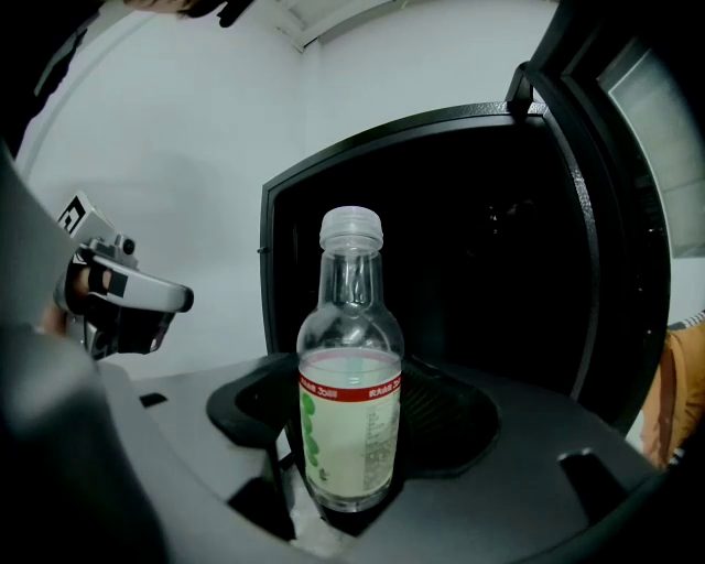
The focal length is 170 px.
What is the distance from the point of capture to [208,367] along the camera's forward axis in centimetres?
36.2

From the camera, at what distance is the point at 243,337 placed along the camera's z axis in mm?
474

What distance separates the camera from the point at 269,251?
0.717 feet

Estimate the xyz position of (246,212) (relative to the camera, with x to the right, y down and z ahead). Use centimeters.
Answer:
(-37.5, -23.4, 50.1)

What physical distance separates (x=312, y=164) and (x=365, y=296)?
0.630 feet

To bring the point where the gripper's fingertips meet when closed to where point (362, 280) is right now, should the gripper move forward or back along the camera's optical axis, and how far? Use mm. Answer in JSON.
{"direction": "back", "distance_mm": 24}

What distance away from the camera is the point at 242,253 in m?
0.49

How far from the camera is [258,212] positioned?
540mm

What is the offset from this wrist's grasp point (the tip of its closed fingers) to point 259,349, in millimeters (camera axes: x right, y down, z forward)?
(-322, 195, 405)

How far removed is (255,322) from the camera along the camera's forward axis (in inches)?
20.17

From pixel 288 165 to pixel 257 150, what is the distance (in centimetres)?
15.1

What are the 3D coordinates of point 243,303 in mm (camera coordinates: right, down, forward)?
(-360, 81, 487)

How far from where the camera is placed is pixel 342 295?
0.08 meters

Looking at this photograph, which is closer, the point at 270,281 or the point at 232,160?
the point at 270,281

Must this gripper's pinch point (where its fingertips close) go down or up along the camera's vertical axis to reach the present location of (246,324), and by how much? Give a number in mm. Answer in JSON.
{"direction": "down", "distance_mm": 98}

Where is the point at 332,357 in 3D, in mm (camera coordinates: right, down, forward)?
(-10, 36, 71)

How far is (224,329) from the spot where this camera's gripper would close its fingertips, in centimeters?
51.1

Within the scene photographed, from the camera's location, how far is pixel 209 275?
401mm

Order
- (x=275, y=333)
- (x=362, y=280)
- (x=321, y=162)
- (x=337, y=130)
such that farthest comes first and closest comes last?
(x=337, y=130), (x=275, y=333), (x=321, y=162), (x=362, y=280)

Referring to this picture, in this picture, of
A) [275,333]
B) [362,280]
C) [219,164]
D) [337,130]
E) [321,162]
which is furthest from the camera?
[337,130]

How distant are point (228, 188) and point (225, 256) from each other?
232 mm

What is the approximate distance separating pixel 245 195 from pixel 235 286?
0.32 m

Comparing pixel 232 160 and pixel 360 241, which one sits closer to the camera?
pixel 360 241

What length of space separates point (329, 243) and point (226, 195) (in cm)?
59.5

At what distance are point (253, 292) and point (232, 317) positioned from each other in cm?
10.9

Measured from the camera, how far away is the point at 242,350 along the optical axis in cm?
46.2

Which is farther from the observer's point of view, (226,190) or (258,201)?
(258,201)
